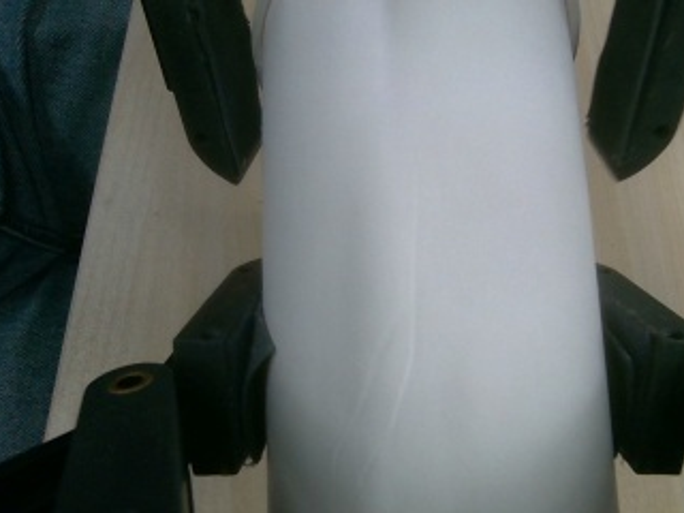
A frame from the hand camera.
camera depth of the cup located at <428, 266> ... 6.3 cm
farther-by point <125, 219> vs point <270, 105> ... 6.8 cm
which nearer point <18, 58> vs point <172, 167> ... point <172, 167>
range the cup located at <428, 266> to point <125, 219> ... 12.3 cm
